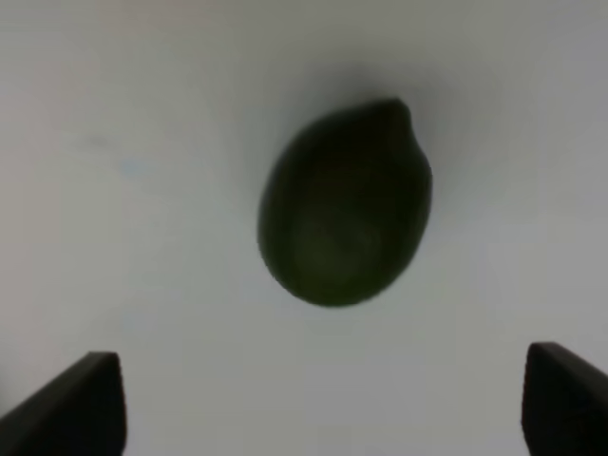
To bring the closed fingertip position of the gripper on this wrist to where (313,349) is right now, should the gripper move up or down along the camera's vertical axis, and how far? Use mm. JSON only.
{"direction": "down", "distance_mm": 26}

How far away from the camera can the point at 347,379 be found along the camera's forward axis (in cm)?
27.9

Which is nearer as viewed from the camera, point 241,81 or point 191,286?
point 241,81

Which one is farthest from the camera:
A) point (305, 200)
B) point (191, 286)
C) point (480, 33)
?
point (191, 286)

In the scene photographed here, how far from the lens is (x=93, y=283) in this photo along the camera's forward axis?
10.05 inches

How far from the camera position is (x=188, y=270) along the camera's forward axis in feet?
0.833

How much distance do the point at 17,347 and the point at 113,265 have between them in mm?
64

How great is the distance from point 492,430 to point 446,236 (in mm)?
112

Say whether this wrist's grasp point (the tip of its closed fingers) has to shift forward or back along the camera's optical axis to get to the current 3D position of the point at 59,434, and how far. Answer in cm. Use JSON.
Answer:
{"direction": "back", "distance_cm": 2.0}

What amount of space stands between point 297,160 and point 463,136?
0.076 metres

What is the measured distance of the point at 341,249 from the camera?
0.194m

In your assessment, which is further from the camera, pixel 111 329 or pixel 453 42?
pixel 111 329

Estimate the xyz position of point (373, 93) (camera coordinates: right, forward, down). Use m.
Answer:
(0.027, 0.228, -0.053)

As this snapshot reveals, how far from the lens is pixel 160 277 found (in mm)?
255

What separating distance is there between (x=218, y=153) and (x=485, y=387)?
170 mm

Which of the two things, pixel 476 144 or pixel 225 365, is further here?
pixel 225 365

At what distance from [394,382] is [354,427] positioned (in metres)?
0.033

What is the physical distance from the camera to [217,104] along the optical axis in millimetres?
228

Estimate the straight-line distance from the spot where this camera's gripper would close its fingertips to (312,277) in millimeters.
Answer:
81

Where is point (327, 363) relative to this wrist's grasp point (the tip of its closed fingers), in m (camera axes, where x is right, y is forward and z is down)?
(0.008, 0.155, 0.034)

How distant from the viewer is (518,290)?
0.262 metres

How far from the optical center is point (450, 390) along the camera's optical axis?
11.13 inches

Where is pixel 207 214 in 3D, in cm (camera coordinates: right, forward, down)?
(-4.2, 24.4, -0.6)

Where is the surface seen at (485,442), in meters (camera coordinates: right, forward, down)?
(0.091, 0.296, 0.108)

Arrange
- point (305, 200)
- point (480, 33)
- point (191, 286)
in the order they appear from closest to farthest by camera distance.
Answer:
point (305, 200)
point (480, 33)
point (191, 286)

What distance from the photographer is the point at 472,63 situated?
0.737 ft

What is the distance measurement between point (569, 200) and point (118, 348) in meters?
0.210
